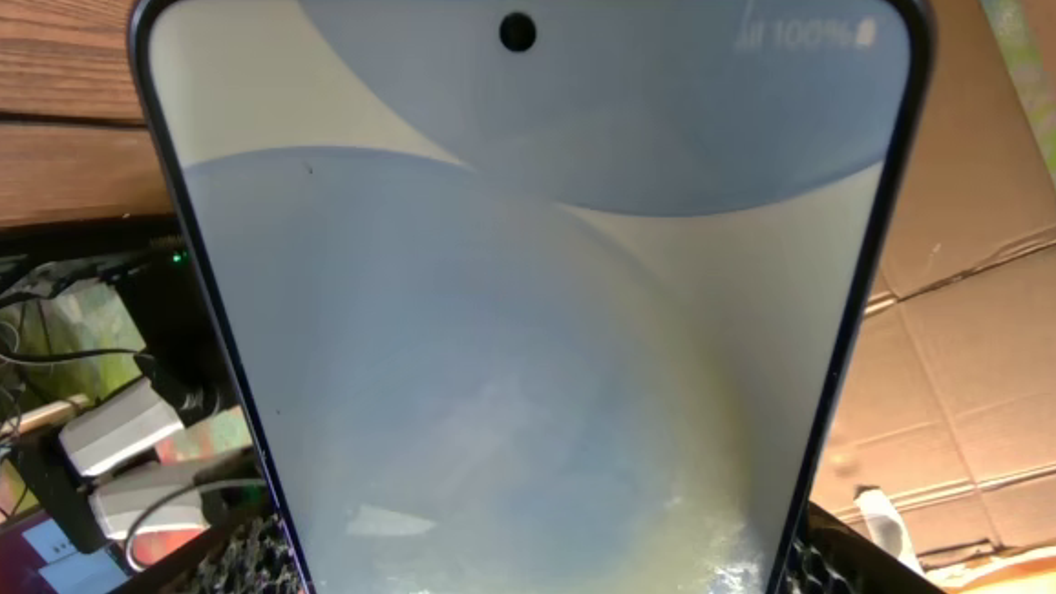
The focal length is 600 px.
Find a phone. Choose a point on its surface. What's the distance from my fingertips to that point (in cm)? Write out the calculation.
Where the fingertips would meet: pixel (542, 523), depth ≈ 9.5 cm
Phone: pixel (532, 187), depth ≈ 6.3 cm
Ahead = object depth − fingertip depth = 6.3 − 9.5 = -3.2 cm
Right of the fingertips ≈ -0.1 cm
Down from the fingertips ≈ -4.7 cm
Straight-line distance = √(ahead² + right² + down²) = √((-3.2)² + (-0.1)² + (-4.7)²) = 5.7 cm
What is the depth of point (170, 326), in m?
0.45
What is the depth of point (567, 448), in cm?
7.9
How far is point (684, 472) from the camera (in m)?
0.08
